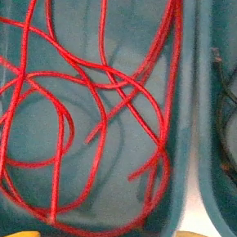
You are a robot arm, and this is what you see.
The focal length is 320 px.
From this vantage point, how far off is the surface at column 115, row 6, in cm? 23.5 cm
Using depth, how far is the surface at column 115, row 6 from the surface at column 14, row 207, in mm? 168 mm
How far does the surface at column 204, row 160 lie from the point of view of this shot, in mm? 152 mm
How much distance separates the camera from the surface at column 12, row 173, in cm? 24.3 cm
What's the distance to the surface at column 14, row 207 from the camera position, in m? 0.239 m
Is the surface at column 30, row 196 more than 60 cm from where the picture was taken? No
